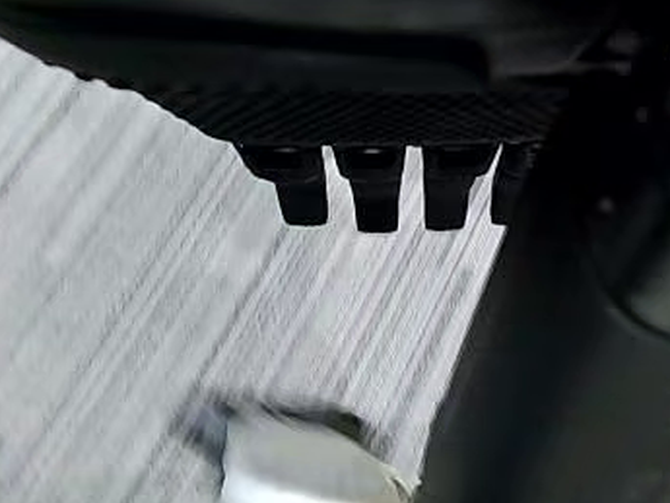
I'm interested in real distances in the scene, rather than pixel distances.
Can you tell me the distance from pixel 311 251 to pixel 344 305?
0.244ft

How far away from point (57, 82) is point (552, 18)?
80.5cm

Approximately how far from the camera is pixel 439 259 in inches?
26.67

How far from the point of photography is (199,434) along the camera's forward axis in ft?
2.05

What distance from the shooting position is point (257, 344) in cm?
65.2

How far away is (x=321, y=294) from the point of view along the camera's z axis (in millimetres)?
668

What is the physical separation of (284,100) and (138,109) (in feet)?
2.35

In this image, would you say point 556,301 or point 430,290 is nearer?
point 556,301

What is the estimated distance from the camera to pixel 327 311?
661mm

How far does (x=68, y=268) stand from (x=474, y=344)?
2.270 ft

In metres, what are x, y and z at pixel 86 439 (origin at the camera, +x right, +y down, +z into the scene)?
(-0.251, 0.194, 0.627)

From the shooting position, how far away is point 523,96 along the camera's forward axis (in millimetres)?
65

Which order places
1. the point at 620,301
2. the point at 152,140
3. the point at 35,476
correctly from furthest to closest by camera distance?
the point at 152,140
the point at 35,476
the point at 620,301

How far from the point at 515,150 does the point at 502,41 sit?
0.196 ft

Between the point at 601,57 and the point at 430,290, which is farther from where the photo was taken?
the point at 430,290

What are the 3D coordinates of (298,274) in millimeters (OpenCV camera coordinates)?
(-40, 28, 676)

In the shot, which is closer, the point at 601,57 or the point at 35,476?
the point at 601,57

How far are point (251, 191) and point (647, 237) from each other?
0.68 m

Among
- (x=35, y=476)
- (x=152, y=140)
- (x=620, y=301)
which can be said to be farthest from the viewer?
(x=152, y=140)

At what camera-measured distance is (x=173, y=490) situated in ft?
1.99

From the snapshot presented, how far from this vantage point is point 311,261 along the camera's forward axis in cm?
68.1

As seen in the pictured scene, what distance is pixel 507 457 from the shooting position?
5.9 centimetres

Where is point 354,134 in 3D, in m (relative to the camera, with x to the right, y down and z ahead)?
(0.003, -0.018, 0.092)
